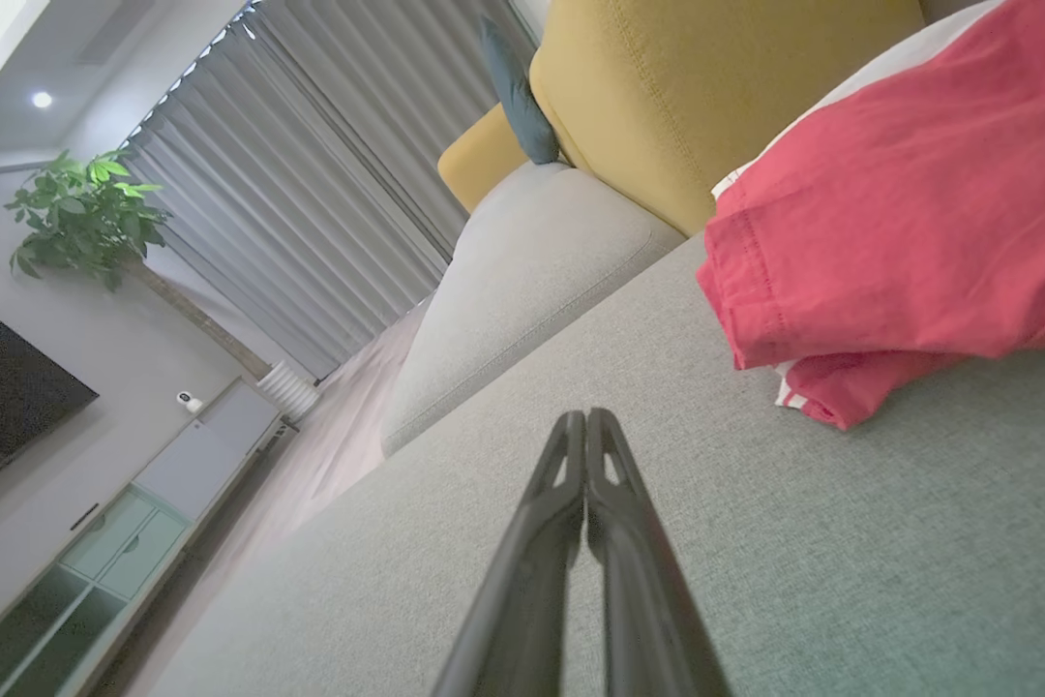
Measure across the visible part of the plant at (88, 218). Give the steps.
Physical size ≈ 68.0 cm
Endpoints: (85, 162), (93, 278)
Size in pixels = √((93 - 85)² + (278 - 162)²) = 116 px
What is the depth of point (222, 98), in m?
3.10
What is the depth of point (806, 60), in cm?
48.0
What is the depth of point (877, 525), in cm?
16.1
